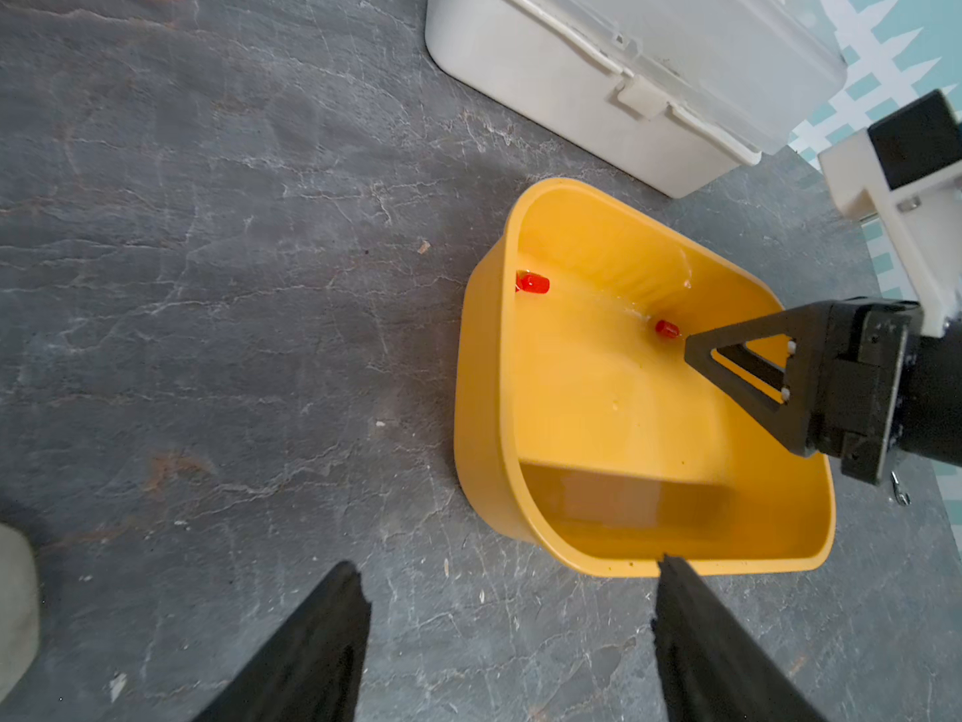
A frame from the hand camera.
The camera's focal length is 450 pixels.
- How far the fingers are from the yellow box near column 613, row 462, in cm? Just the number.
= 18.1
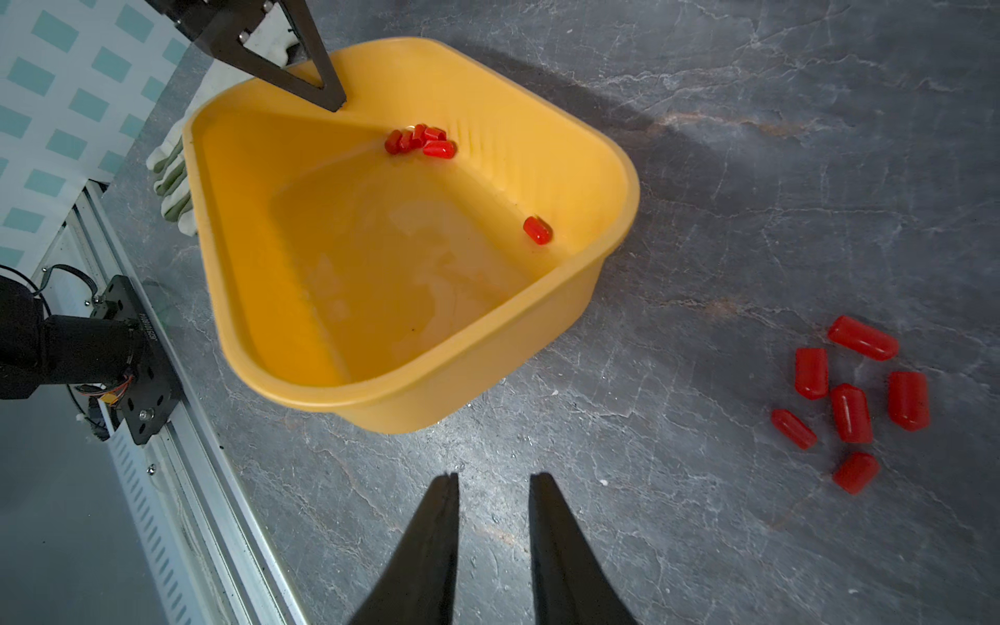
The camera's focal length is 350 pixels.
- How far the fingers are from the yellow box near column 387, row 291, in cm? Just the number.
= 15.5
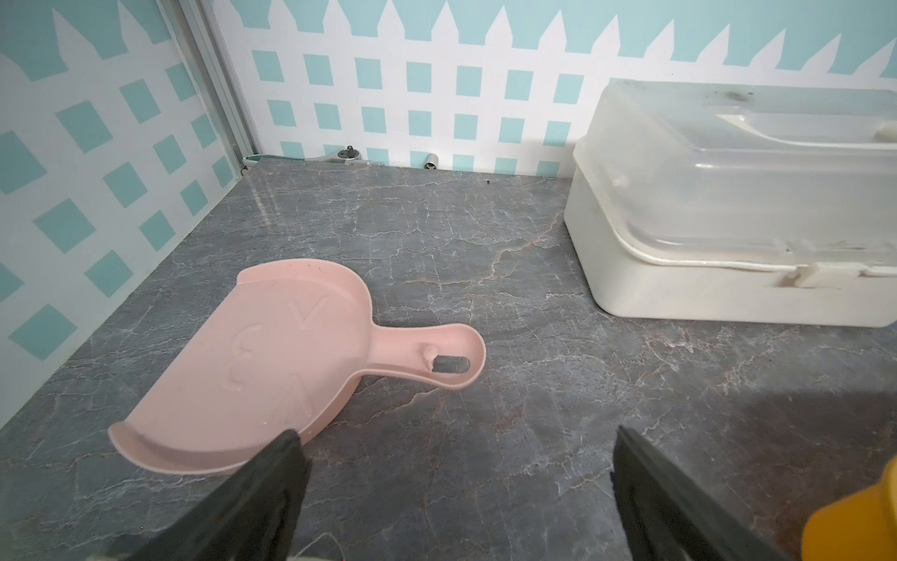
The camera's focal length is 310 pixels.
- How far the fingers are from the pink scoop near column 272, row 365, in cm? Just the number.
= 15.9
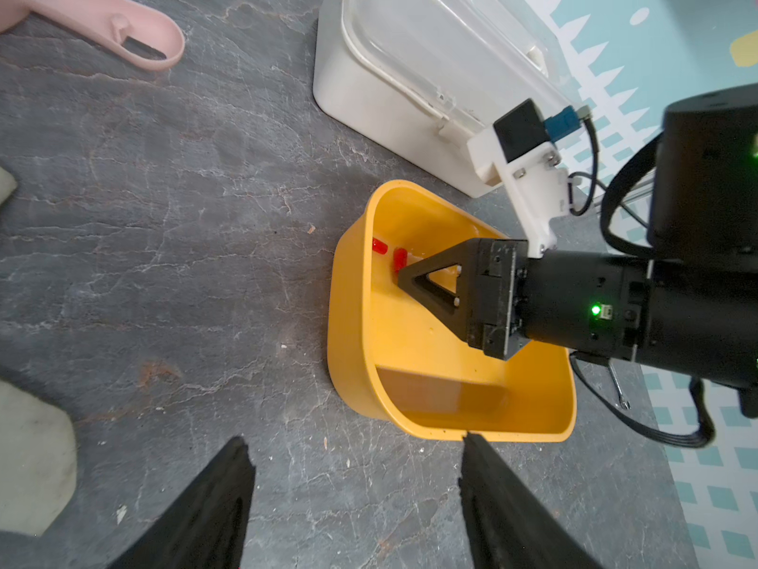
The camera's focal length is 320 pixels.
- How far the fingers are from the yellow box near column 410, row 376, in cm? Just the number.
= 18.0
